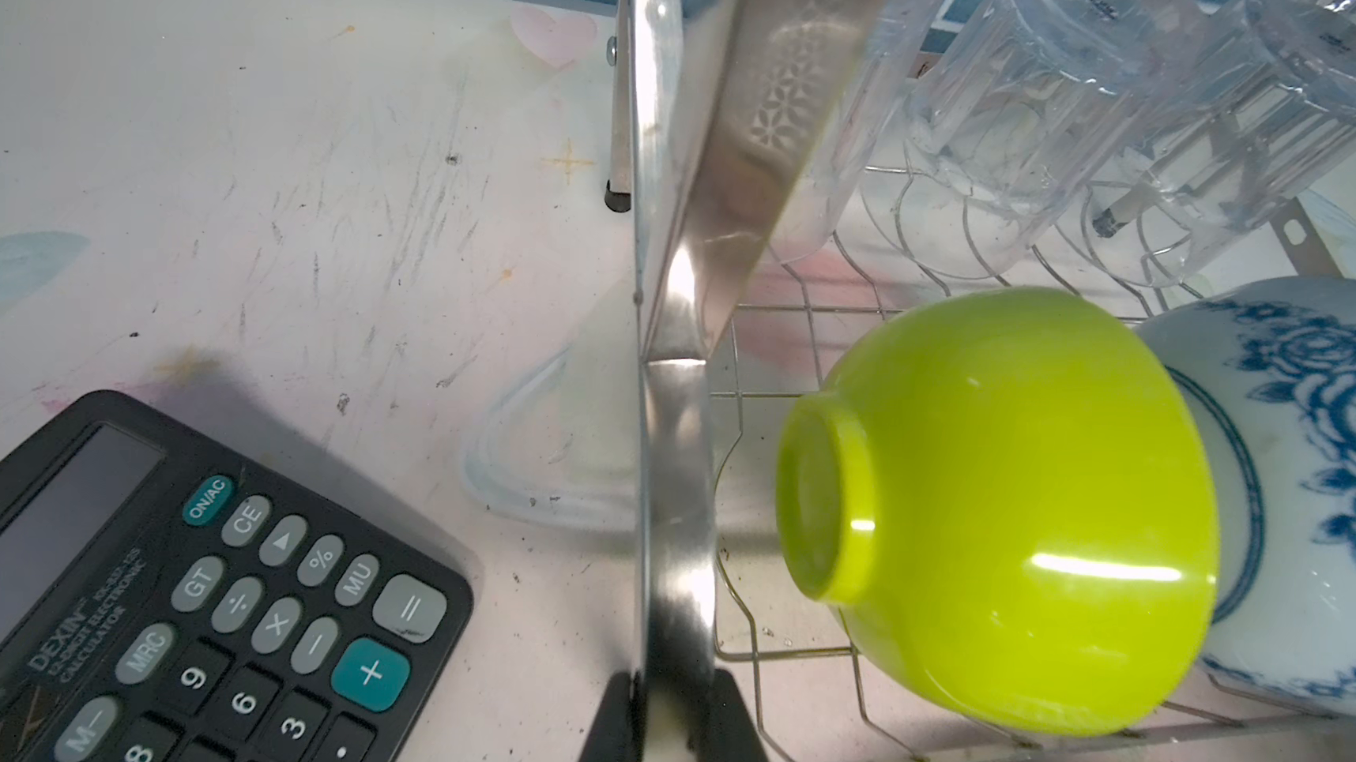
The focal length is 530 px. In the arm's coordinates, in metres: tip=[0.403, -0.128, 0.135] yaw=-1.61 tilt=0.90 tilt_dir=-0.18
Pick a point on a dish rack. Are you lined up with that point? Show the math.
Dish rack: at (879, 729)
Spot straight below the gripper: (663, 696)
Gap right in the image ≈ 0.112 m
Gap up in the image ≈ -0.023 m
Image right, in the arm's axes = (cos(yaw), sin(yaw)) = (cos(-1.61), sin(-1.61)) = (-0.039, -0.999)
Image up, in the arm's axes = (-sin(yaw), cos(yaw)) = (0.999, -0.039)
Move = gap right × image right + gap up × image up = 0.112 × (-0.039, -0.999) + (-0.023) × (0.999, -0.039) = (-0.027, -0.111) m
New position = tip + move = (0.403, -0.128) + (-0.027, -0.111) = (0.376, -0.239) m
Distance to move = √((-0.027)² + (-0.111)²) = 0.114 m
Lined up (within 0.02 m)? 0.114 ≥ 0.02, so no
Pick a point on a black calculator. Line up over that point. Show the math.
Black calculator: at (190, 640)
Spot straight below the gripper: (663, 696)
Gap right in the image ≈ -0.136 m
Gap up in the image ≈ 0.010 m
Image right, in the arm's axes = (cos(yaw), sin(yaw)) = (cos(-1.61), sin(-1.61)) = (-0.039, -0.999)
Image up, in the arm's axes = (-sin(yaw), cos(yaw)) = (0.999, -0.039)
Move = gap right × image right + gap up × image up = -0.136 × (-0.039, -0.999) + 0.010 × (0.999, -0.039) = (0.015, 0.135) m
New position = tip + move = (0.403, -0.128) + (0.015, 0.135) = (0.418, 0.007) m
Distance to move = √(0.015² + 0.135²) = 0.136 m
Already lined up (within 0.02 m)? 0.136 ≥ 0.02, so no
